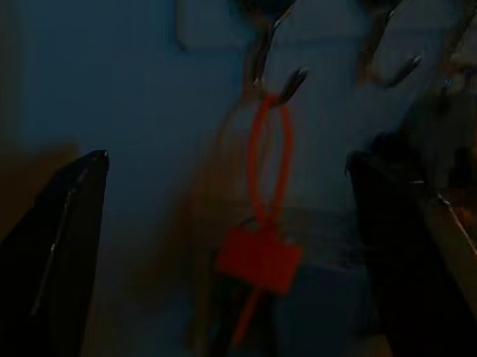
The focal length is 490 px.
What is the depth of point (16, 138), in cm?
11.8
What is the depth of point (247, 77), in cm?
13.9
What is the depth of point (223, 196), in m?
0.15
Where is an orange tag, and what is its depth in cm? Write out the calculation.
Pixel: (256, 256)
Opposite edges: (223, 241), (297, 269)
Size in the image = sqrt((297 - 223)^2 + (269 - 241)^2) = 79 px
True size: about 2.2 cm
Depth = focal length * true size / size in the image = 490 * 2.2 / 79 = 13.6 cm
